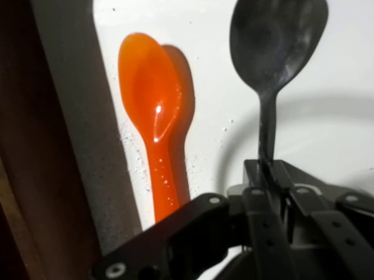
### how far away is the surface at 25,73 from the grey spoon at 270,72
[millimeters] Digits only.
123

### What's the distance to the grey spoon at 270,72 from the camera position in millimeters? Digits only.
152

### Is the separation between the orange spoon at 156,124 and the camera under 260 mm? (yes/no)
Yes

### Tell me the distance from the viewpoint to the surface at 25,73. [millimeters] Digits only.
155

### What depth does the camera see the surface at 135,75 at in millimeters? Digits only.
160

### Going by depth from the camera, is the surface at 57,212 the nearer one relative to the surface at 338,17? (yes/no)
No

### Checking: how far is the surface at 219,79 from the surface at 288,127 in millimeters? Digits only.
47

